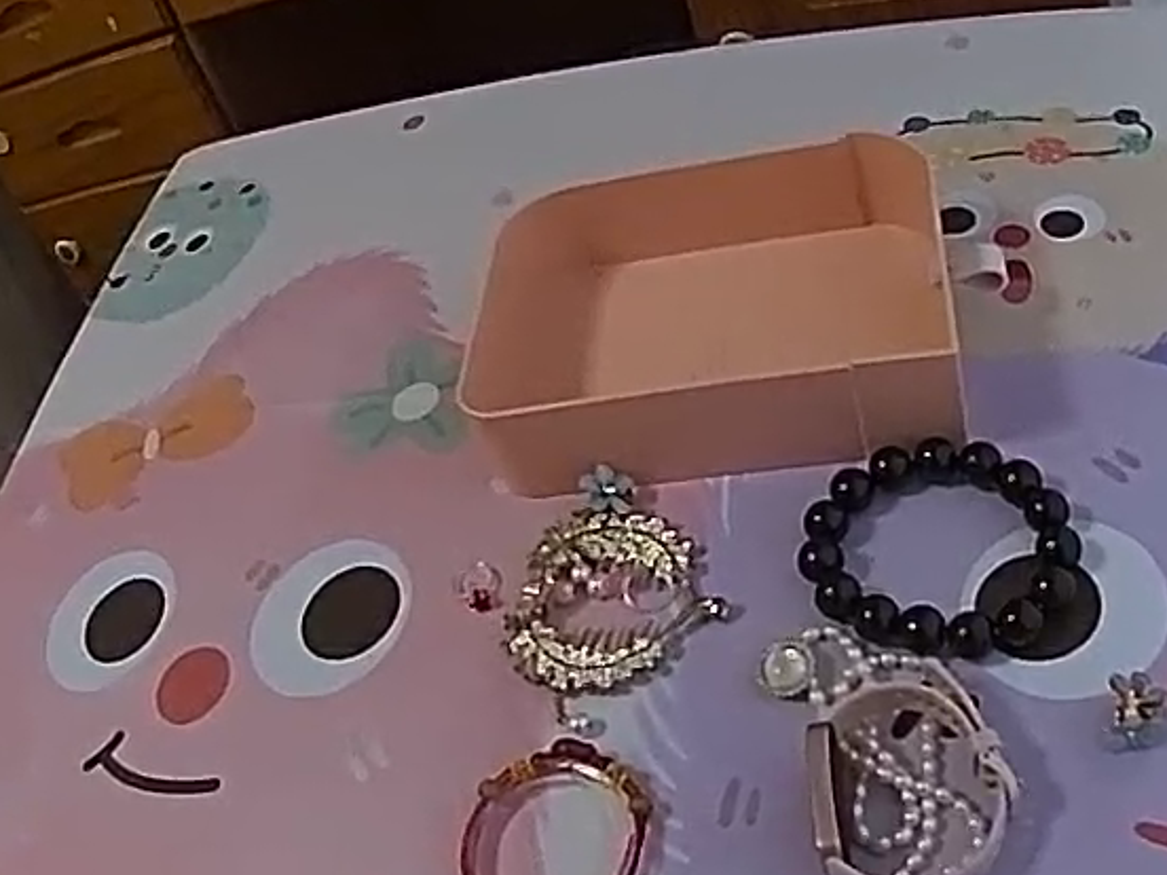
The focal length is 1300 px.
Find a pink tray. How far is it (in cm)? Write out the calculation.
Pixel: (749, 313)
Edges: (468, 358), (946, 282)
Size in the image = √((946 - 468)² + (358 - 282)²) = 484 px
Physical size ≈ 19.0 cm
Distance = focal length × physical size / size in the image = 1300 × 19.0 / 484 = 51.0 cm
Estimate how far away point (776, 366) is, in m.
0.497
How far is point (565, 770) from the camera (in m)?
0.405
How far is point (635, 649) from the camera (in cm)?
42.9
